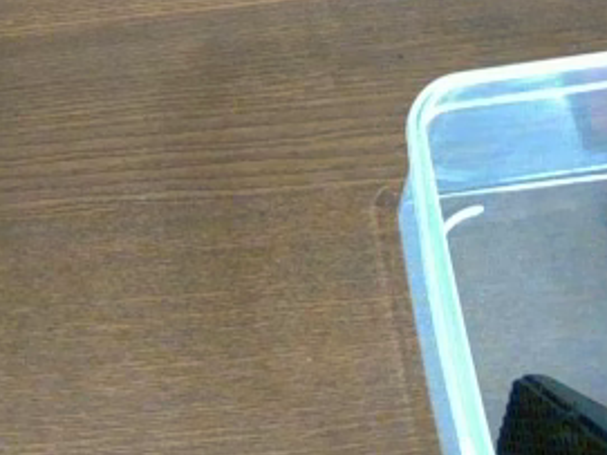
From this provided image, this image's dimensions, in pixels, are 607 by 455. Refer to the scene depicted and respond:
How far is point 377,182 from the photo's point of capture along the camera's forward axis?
1.141ft

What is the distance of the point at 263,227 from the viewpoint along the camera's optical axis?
1.112 feet

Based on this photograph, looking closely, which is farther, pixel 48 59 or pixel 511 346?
pixel 48 59

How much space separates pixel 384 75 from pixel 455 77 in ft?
0.383

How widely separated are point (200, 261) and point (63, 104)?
0.359 ft

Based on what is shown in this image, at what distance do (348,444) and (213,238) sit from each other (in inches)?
4.09

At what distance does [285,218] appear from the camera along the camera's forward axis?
341mm

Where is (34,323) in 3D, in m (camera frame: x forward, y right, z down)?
(0.321, -0.122, 0.045)

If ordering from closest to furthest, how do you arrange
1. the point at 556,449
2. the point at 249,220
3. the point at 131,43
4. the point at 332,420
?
the point at 556,449 → the point at 332,420 → the point at 249,220 → the point at 131,43

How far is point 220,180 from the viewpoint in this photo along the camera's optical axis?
0.345 meters

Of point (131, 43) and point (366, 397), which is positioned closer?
point (366, 397)

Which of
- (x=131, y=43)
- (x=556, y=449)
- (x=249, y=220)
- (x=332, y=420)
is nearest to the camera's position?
(x=556, y=449)

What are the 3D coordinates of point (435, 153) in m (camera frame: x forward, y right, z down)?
(0.291, 0.049, -0.029)

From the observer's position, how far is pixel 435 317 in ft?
0.768

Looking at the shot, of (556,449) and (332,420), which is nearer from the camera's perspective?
(556,449)

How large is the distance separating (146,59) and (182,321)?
0.136 metres

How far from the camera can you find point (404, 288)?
334 millimetres

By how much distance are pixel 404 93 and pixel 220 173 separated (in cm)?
9.7

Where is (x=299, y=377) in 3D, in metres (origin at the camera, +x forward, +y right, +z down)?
(0.320, -0.003, 0.063)

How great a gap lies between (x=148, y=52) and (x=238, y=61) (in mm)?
47

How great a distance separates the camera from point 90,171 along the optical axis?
34.4 cm

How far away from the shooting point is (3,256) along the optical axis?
0.330m

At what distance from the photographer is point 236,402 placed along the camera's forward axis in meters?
0.316
